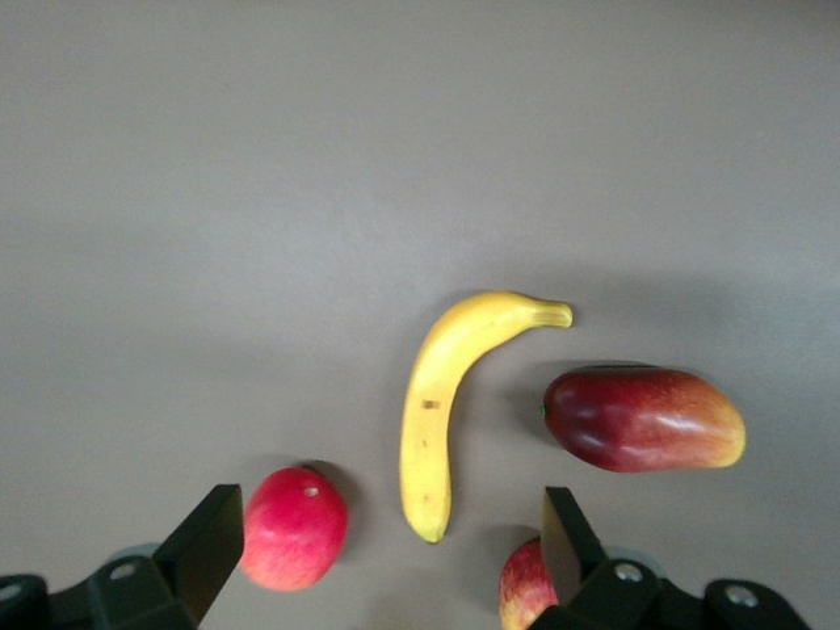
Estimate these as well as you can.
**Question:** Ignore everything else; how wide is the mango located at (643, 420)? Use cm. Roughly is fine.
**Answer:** About 6 centimetres.

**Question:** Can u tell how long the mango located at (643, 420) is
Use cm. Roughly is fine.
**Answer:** Approximately 12 centimetres.

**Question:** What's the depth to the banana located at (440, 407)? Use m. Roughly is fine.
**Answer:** Its depth is about 0.33 metres.

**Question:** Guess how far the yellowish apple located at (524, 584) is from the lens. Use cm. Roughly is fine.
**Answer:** About 32 centimetres from the camera.

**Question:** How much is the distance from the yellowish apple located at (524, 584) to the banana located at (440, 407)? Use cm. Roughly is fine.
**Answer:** Close to 12 centimetres.

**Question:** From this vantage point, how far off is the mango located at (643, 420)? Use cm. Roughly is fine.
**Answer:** Around 30 centimetres.

